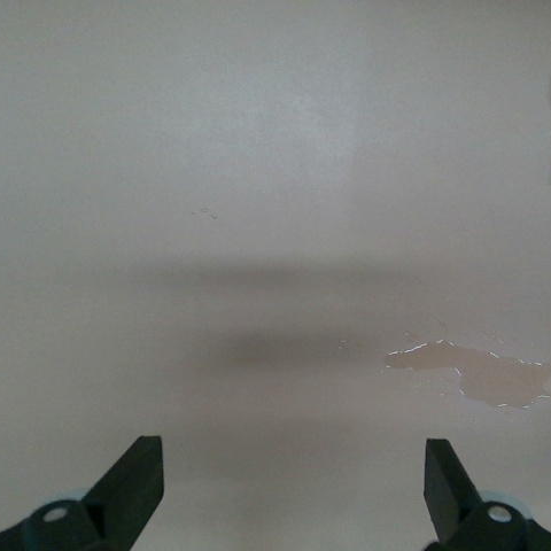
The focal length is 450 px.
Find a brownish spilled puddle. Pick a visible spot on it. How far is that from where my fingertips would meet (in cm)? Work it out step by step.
Where the fingertips would meet: pixel (295, 448), depth: about 16.4 cm
Brownish spilled puddle: pixel (499, 381), depth: about 57.4 cm
Forward = object depth - fingertip depth = 57.4 - 16.4 = 41.0 cm
Right of the fingertips: about 23.8 cm
Down from the fingertips: about 6.9 cm
Distance = sqrt(forward^2 + right^2 + down^2) = sqrt(41.0^2 + 23.8^2 + 6.9^2) = 47.9 cm
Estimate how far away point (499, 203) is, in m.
0.525
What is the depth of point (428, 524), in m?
0.609
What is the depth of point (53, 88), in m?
0.458
